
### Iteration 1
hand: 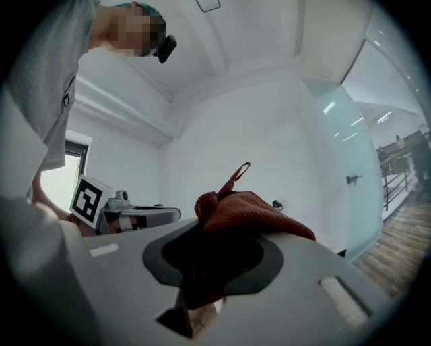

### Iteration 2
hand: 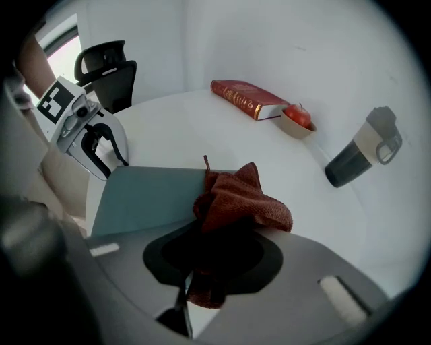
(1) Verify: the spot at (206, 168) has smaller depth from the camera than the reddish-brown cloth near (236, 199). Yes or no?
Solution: no
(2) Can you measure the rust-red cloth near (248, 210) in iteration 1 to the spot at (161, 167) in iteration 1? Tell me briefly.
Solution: It's about 5.9 ft.
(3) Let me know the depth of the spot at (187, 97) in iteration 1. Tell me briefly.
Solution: It's 5.5 ft away.
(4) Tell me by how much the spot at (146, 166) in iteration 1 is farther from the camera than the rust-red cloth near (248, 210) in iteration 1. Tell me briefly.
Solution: I'd say 4.5 ft.
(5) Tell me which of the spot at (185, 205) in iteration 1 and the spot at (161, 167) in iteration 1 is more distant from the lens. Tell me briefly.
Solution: The more distant is the spot at (161, 167) in iteration 1.
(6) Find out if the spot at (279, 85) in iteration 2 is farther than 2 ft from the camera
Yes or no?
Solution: no
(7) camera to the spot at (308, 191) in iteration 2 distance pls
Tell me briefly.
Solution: 0.5 ft, roughly.
